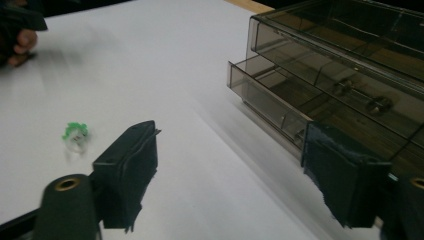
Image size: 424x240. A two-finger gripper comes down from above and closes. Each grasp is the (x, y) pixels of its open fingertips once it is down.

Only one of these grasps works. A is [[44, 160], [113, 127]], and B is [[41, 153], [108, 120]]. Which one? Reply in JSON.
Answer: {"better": "B", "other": "slips"}

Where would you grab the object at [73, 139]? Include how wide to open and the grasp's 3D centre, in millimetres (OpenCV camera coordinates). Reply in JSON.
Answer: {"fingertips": [[71, 154], [83, 122]], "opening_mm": 46, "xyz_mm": [-145, 19, 235]}

